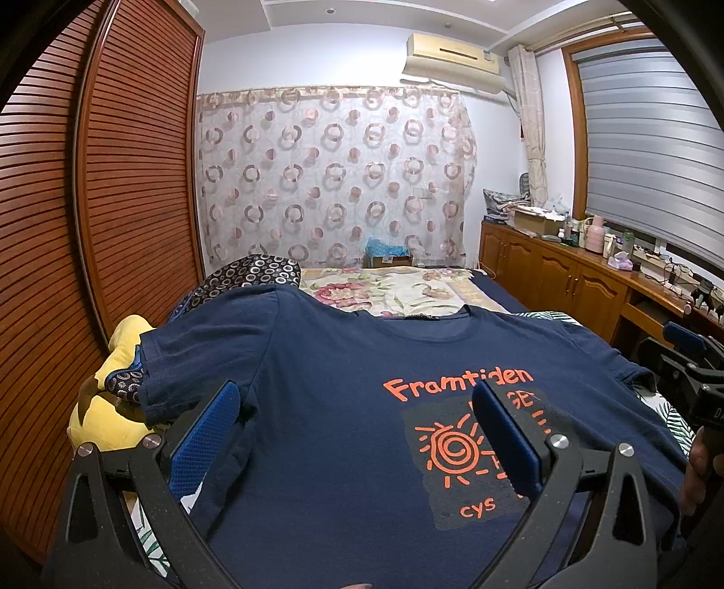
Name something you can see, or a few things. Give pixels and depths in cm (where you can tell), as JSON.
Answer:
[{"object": "yellow cushion", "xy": [107, 422]}, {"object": "circle-patterned curtain", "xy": [335, 177], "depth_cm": 187.2}, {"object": "navy T-shirt", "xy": [326, 399], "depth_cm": 26.7}, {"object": "bed", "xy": [385, 286], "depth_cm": 131.9}, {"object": "louvred wooden wardrobe", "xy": [91, 204]}]

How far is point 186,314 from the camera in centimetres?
30.9

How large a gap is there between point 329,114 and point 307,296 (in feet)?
6.191

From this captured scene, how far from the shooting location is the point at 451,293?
1247 mm

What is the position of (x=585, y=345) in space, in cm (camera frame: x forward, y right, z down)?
(34.3, 38.1, 6.6)

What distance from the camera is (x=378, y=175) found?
1.896m

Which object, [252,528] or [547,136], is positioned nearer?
[252,528]

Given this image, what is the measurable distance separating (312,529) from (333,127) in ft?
6.974

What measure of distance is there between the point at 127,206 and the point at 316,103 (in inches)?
62.98

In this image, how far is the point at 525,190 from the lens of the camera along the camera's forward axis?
73.49 inches

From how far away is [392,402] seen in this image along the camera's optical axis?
0.271 metres

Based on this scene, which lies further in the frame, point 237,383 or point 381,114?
point 381,114

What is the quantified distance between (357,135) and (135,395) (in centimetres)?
205.8

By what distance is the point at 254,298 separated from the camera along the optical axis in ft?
1.080

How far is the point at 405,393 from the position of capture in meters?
0.283

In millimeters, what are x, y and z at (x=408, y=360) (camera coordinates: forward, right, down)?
(335, 65, 68)

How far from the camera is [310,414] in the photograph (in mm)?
247

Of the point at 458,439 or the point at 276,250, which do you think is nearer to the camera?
the point at 458,439
